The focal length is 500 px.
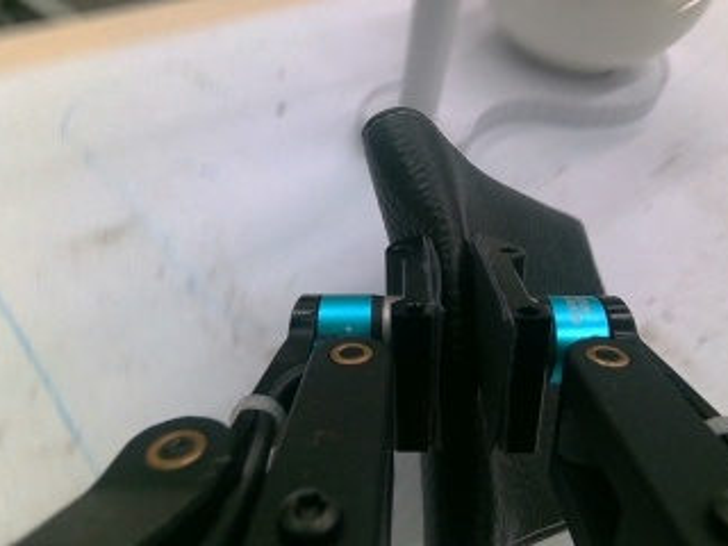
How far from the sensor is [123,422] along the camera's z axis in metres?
0.160

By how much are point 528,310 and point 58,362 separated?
0.157 m

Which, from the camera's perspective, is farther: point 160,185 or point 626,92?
point 626,92

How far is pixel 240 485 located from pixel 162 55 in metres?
0.284

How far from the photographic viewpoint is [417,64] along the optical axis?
221mm

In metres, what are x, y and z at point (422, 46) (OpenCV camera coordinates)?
(0.026, -0.099, 0.213)

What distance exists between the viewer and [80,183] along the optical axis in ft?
0.720

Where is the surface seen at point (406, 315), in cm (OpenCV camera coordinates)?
(0.7, 0.7, 8.3)

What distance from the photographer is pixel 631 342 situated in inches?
3.00

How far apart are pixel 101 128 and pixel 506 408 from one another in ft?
0.770

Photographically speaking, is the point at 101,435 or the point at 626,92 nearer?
the point at 101,435

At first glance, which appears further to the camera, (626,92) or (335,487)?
(626,92)

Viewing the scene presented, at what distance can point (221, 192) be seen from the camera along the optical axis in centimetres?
22.3

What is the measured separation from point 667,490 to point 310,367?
47 mm

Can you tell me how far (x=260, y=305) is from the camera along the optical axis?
19.0cm

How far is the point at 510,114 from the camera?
27.2 cm

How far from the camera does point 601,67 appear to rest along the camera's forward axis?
0.271 metres
